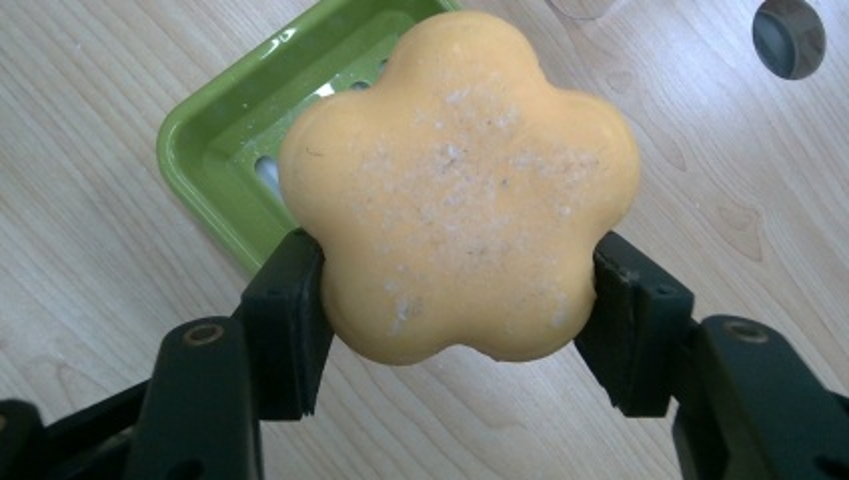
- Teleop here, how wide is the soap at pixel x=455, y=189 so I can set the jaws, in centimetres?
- Roughly 6.3 centimetres
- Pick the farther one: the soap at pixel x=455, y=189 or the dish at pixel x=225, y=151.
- The dish
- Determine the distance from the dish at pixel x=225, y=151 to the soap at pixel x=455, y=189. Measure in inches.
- Roughly 4.7 inches
